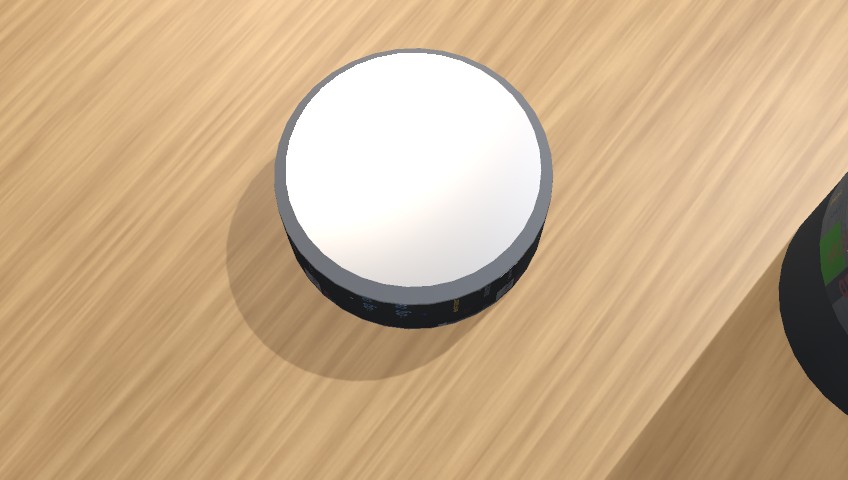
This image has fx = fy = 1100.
Need depth of the can seen at x=413, y=187 from the camera.
[1] 23 cm
[2] 33 cm
=> 2
I want to know how far the spot at pixel x=532, y=42 is from the camera.
[1] 38 cm
[2] 58 cm
=> 1
Can you measure the can seen at x=413, y=187 to the spot at pixel x=609, y=24?
[1] 11 cm
[2] 60 cm
[3] 34 cm
[4] 19 cm
=> 1
